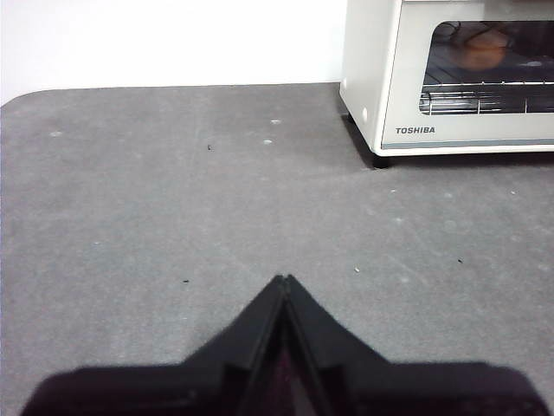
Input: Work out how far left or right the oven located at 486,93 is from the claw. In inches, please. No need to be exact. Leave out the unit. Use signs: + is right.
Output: +8
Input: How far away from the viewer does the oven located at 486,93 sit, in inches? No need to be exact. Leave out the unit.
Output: 16
